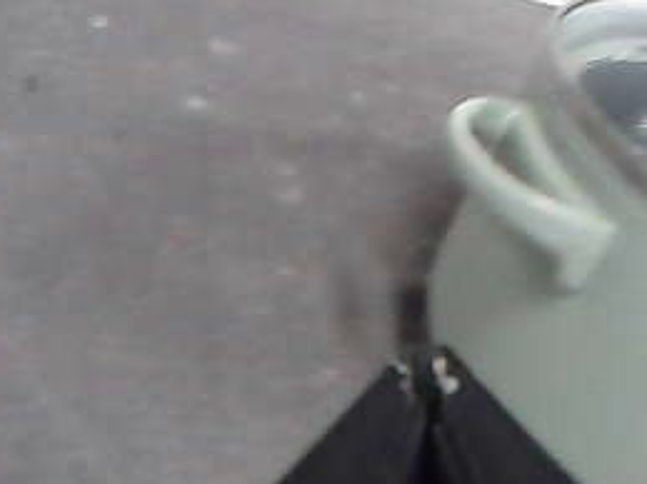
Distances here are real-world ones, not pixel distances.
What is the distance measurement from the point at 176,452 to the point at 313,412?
0.06 m

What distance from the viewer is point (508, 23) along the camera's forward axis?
0.81 metres

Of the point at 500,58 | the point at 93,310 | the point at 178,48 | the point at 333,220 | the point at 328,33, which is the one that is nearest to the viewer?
the point at 93,310

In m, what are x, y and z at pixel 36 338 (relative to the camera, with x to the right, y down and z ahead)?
(-0.098, 0.032, 0.404)

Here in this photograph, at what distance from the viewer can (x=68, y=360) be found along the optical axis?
1.312 ft

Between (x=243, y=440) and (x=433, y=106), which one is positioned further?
(x=433, y=106)

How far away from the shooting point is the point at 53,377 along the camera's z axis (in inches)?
15.40

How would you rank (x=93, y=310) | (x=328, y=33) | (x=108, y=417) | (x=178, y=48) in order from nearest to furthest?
1. (x=108, y=417)
2. (x=93, y=310)
3. (x=178, y=48)
4. (x=328, y=33)

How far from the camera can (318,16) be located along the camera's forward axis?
0.72 metres

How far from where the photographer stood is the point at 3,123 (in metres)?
0.51

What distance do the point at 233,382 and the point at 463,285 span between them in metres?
0.09

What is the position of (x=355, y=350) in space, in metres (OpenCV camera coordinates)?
(0.013, 0.043, 0.450)

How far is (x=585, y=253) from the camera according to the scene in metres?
0.33

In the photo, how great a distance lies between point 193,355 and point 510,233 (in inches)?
5.05

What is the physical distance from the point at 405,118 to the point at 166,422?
29.6 centimetres

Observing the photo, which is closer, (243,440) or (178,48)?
(243,440)

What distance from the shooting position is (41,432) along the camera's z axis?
14.58 inches

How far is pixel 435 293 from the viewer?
0.42 metres

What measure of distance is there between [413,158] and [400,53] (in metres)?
0.13

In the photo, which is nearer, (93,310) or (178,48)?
(93,310)

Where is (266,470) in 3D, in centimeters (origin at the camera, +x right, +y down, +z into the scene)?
(-1.8, 7.5, 38.5)

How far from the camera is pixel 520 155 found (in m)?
0.37

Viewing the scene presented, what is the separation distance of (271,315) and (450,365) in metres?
0.32
